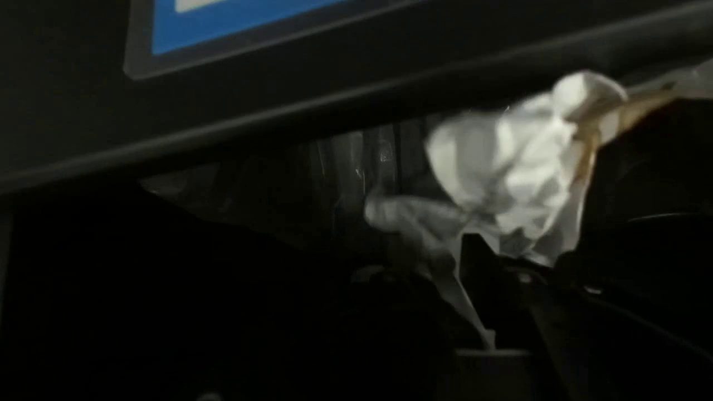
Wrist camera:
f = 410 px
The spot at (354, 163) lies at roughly 417 millimeters from the camera.
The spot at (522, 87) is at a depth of 89 millimeters.
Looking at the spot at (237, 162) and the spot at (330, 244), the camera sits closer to the spot at (237, 162).
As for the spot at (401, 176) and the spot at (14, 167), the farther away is the spot at (401, 176).
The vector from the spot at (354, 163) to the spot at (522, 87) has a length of 331 millimeters.
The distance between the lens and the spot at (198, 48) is 104 millimeters.
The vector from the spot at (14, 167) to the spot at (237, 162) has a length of 119 millimeters.
